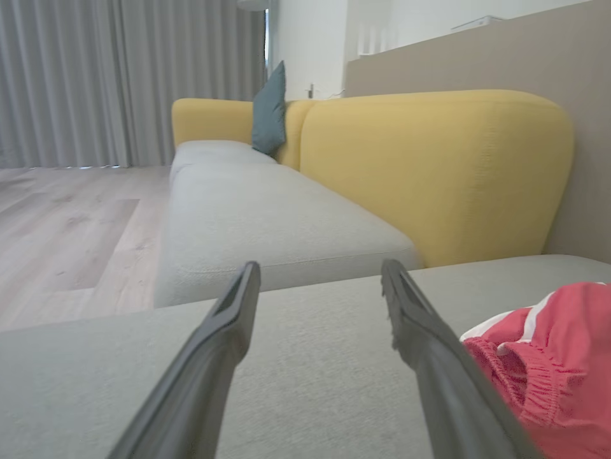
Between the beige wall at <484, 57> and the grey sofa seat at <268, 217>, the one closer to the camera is the grey sofa seat.
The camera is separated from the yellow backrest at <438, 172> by 701 mm.
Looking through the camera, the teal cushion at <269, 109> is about 1804 mm away.
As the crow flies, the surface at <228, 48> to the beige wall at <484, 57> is 3013 mm.
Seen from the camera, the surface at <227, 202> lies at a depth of 830 mm.
